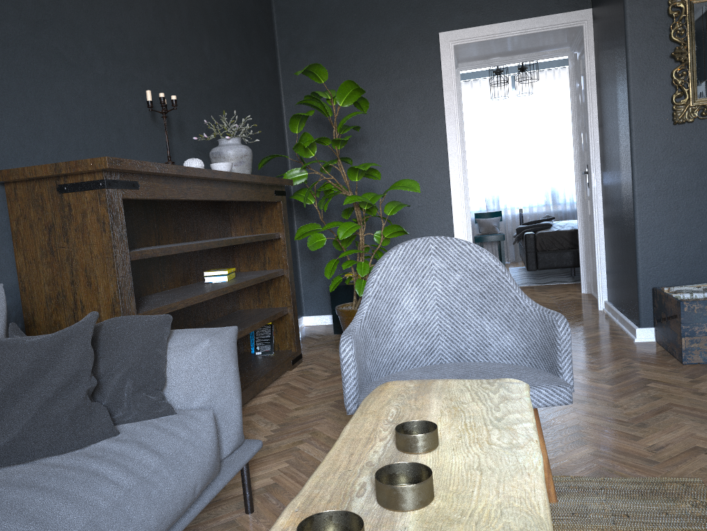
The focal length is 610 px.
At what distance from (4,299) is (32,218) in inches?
19.8

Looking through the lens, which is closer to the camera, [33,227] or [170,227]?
[33,227]

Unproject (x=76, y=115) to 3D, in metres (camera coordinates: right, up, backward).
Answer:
(-1.18, 0.68, -2.61)

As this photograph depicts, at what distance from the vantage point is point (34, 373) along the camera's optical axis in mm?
1385

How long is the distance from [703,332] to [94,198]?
2871 mm

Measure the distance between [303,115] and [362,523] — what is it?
144 inches

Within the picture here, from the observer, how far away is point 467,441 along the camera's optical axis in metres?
0.92

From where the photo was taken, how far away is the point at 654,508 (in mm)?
1729

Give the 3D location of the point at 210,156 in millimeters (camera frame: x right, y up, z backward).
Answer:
(-802, 667, -3445)

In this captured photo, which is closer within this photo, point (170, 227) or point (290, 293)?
point (170, 227)

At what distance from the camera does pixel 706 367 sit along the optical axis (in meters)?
3.03

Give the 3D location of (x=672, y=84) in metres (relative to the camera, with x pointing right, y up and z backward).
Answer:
(1.83, 1.09, -3.51)

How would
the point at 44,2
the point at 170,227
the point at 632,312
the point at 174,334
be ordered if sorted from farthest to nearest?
1. the point at 632,312
2. the point at 170,227
3. the point at 44,2
4. the point at 174,334

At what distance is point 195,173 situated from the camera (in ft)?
8.58

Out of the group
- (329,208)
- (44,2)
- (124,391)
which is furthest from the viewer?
(329,208)

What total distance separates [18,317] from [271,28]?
3646mm

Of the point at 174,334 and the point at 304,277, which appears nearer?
the point at 174,334

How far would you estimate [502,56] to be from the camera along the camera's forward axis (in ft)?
18.3

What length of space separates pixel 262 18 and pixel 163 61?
1.80 m

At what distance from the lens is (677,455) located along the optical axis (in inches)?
81.4

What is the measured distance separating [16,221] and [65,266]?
0.25 metres

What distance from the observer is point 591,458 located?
6.92 feet

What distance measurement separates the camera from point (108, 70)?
285 cm
